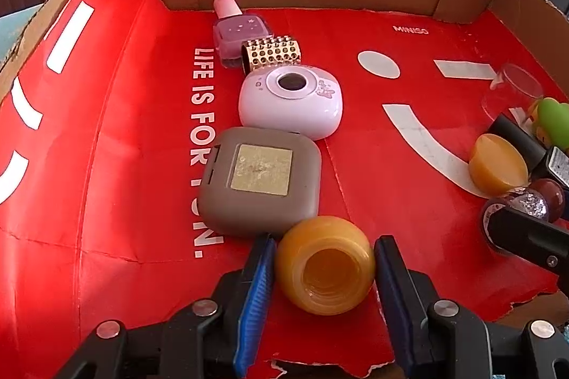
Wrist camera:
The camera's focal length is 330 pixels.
**To start with the rightmost of the two items in the image, which should the arm pick up, the orange jar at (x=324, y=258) or the purple bottle at (x=235, y=26)? Answer in JSON.**
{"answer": "the orange jar"}

**If the only one of the orange jar and the purple bottle at (x=235, y=26) left unmoved is the one nearest the lens, is the orange jar left unmoved? Answer in JSON.**
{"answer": "yes"}

**To guide a person at the camera from the purple bottle at (x=235, y=26) to the orange jar, do I say go left or right? Answer in JSON.**
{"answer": "right"}

**If the camera fired its flash, would the purple bottle at (x=235, y=26) catch more of that light than the orange jar? Answer in JSON.**
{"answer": "no"}

